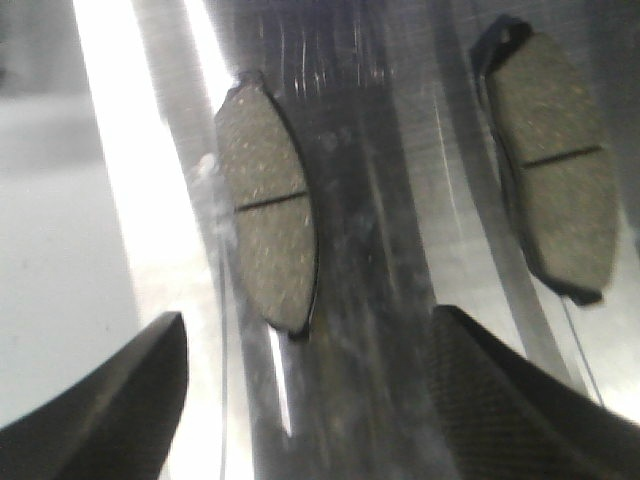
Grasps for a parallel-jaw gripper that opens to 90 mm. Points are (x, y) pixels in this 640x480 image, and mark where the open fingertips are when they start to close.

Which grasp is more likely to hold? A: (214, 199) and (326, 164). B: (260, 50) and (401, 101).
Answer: A

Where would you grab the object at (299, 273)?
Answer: [[212, 223], [339, 197]]

